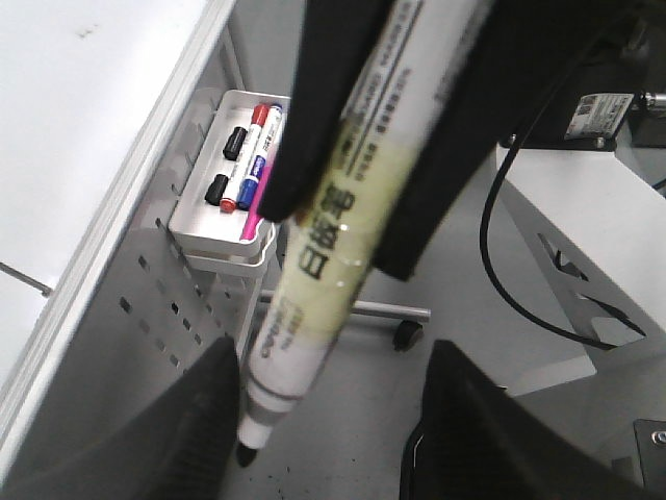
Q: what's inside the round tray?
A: the tray is actually rectangular, and it has a few markers in it.
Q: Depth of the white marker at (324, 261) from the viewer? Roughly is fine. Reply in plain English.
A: Roughly 4 in from the viewpoint.
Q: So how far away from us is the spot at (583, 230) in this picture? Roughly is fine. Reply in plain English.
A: It's about 17 in away.
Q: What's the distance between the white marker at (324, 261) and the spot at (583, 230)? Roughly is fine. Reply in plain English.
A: Close to 16 in.
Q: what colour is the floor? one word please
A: grey
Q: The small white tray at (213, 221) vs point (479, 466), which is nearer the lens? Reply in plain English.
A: It looks like point (479, 466) is nearer.
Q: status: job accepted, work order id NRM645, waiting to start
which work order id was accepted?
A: the accepted work order id is NRM645.
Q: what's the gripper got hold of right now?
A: a white marker with black writing
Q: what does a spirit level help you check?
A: it helps you check whether a surface is perfectly horizontal or vertical.
